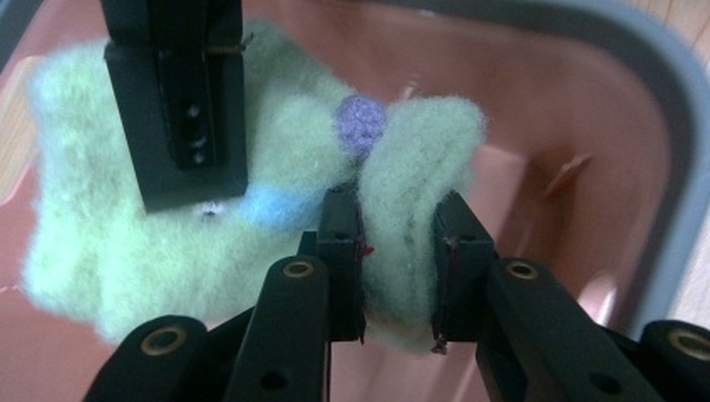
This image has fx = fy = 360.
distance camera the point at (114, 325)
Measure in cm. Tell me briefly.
The scene depth at the point at (114, 325) is 8.7 cm.

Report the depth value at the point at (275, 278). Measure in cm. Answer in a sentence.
The photo places the point at (275, 278) at a depth of 6.5 cm.

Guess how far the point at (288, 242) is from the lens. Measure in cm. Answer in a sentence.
The camera is separated from the point at (288, 242) by 9.2 cm.

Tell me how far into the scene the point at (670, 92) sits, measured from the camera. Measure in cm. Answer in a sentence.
The distance between the camera and the point at (670, 92) comes out to 7.7 cm.

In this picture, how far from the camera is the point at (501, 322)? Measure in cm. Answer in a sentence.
The distance between the lens and the point at (501, 322) is 6.4 cm.

